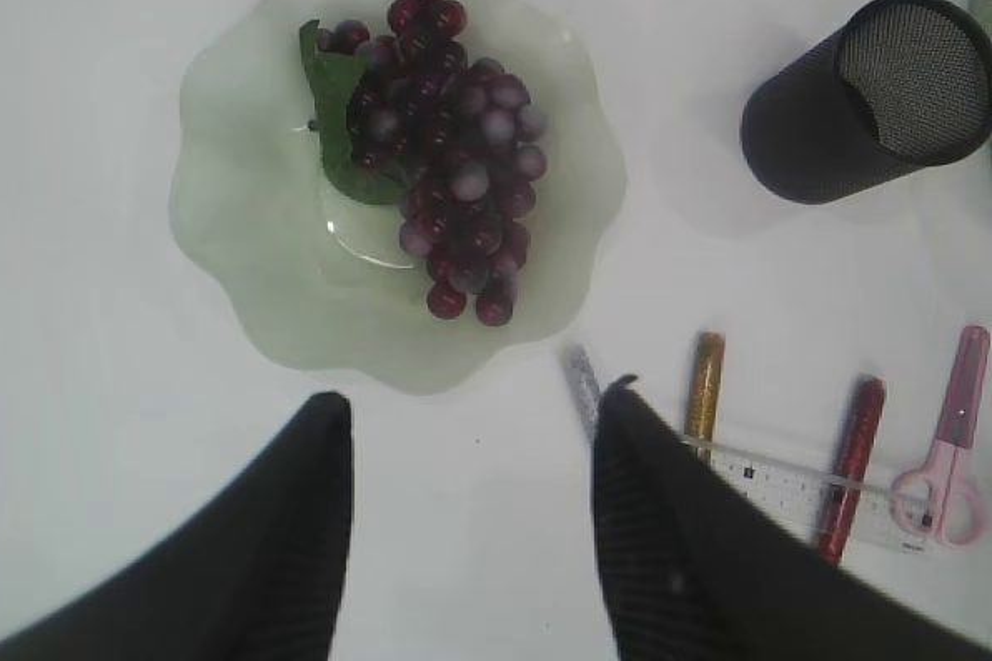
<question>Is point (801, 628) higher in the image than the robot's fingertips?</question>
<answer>No.</answer>
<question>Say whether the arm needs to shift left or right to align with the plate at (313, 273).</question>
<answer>Left.</answer>
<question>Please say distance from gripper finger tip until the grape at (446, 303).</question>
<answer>10.0 in.</answer>
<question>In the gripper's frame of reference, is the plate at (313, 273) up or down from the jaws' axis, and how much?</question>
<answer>3.9 in down.</answer>
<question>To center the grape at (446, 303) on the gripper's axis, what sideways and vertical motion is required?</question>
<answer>0.4 in left, then 3.6 in down.</answer>
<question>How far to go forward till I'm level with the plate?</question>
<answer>11.4 in.</answer>
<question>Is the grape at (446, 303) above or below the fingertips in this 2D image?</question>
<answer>Above.</answer>
